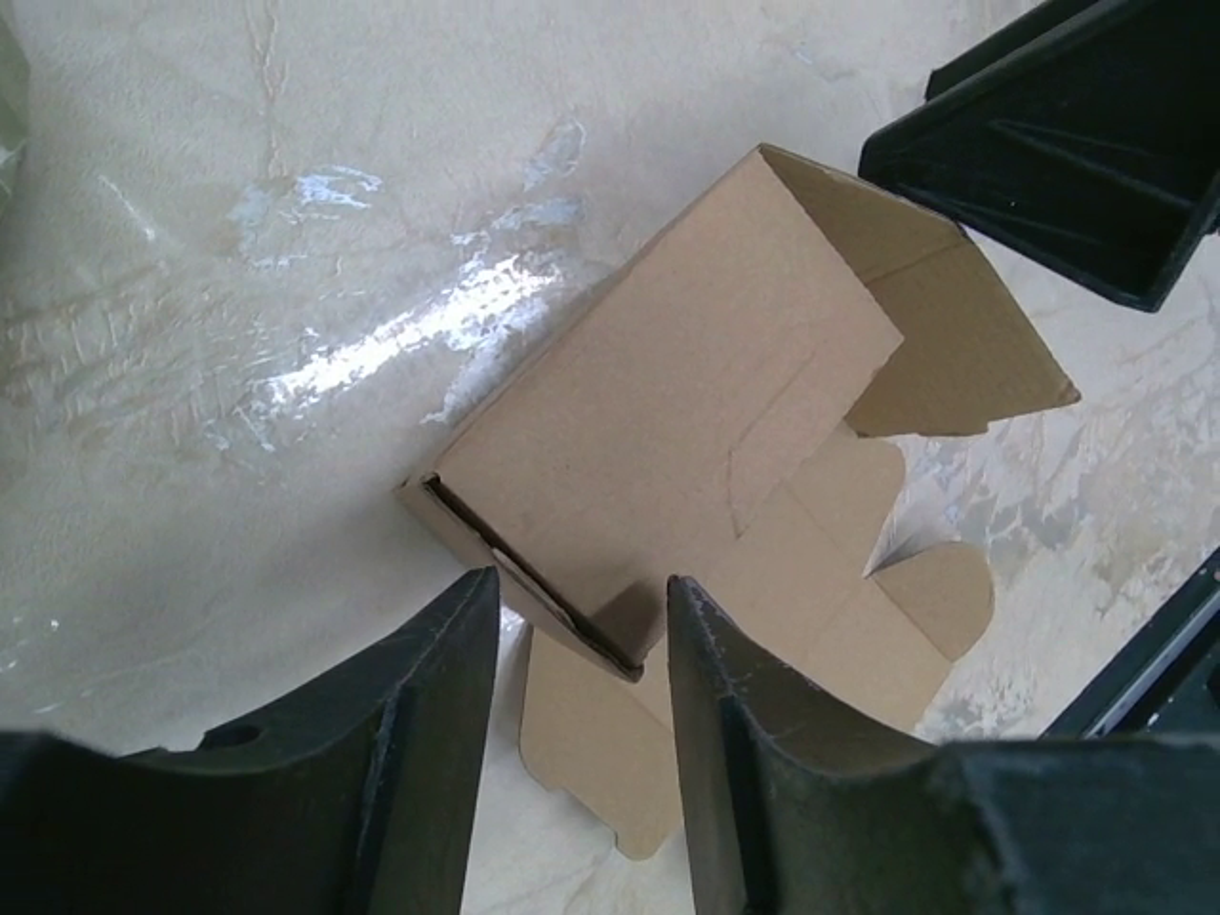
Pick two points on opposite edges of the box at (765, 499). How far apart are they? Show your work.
Physical size ~ 20.0 cm
Edges: (521, 736), (996, 276)
Size in the image = sqrt((996 - 521)**2 + (736 - 276)**2) = 661 px
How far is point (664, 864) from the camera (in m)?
0.272
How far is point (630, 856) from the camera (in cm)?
26.4
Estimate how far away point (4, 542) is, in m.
0.194
